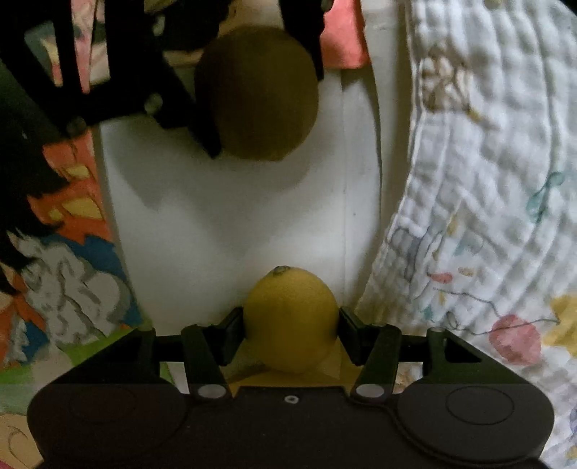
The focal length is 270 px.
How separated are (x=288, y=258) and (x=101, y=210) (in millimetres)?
101

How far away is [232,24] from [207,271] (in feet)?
0.413

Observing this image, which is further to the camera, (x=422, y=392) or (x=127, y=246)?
(x=127, y=246)

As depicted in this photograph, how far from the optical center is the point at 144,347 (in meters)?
0.072

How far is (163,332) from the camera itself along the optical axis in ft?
0.417

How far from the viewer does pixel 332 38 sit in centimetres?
11.0

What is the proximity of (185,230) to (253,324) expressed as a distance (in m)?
0.056

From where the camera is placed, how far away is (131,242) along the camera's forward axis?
4.22 inches

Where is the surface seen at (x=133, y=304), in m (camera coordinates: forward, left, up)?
(0.115, 0.078, -0.028)

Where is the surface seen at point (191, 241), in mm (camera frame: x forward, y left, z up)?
(122, 48, 3)

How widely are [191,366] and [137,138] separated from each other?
9.3cm

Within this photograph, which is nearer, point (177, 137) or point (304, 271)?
point (177, 137)

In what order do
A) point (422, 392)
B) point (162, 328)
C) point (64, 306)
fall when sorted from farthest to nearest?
point (162, 328) > point (64, 306) > point (422, 392)

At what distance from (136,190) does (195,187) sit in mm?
28

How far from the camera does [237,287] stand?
141 mm

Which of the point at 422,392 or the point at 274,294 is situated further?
the point at 274,294

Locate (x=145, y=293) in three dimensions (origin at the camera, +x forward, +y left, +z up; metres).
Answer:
(0.117, 0.072, -0.022)

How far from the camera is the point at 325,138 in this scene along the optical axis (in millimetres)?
137

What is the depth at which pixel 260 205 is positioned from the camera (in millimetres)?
134

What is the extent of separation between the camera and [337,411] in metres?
0.049

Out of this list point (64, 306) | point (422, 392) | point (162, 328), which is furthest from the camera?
point (162, 328)

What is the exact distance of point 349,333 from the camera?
0.118m
